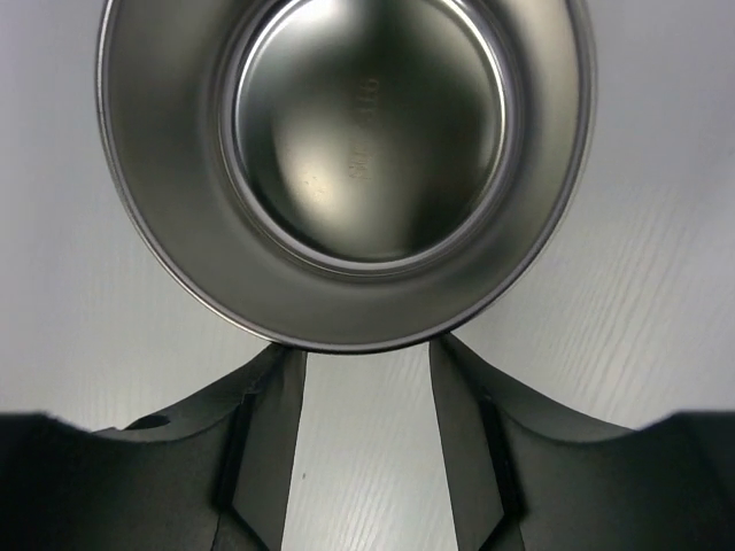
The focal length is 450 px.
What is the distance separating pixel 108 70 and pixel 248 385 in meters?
0.10

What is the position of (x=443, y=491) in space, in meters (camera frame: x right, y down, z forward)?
(0.033, 0.098, 0.207)

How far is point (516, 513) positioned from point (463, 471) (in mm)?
35

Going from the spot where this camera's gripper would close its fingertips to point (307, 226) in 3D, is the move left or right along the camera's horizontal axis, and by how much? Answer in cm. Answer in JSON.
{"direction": "left", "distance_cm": 2.2}

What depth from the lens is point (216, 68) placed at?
14.9 centimetres

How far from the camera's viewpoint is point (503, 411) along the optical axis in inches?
3.12

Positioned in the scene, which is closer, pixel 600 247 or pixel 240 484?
pixel 240 484

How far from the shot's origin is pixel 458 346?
0.12 meters

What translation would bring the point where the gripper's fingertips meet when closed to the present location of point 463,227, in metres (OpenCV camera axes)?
(0.034, -0.038, 0.008)

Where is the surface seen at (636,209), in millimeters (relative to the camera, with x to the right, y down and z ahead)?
(96, -26, 162)

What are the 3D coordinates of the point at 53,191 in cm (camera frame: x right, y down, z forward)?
(-13.4, -3.8, 18.7)

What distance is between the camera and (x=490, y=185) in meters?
0.15

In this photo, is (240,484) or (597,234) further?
(597,234)

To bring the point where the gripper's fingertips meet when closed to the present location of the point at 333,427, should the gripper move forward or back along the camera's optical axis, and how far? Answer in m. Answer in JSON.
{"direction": "forward", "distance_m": 0.055}

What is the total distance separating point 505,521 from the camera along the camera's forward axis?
0.225 feet

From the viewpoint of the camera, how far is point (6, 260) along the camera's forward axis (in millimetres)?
199

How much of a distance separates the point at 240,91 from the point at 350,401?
0.433 feet

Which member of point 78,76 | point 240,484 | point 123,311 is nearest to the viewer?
point 240,484

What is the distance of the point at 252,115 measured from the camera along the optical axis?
0.16m

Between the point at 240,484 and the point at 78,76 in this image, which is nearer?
the point at 240,484

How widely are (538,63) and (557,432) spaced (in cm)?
12.2

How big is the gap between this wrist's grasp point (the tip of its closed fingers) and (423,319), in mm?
25

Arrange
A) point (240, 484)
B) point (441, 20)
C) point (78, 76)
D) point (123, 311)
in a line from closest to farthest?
point (240, 484)
point (441, 20)
point (78, 76)
point (123, 311)

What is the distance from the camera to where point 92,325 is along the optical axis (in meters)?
0.20

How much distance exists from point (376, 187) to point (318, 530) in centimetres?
17.2

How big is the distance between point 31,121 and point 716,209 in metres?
0.26

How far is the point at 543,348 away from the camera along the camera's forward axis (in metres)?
0.18
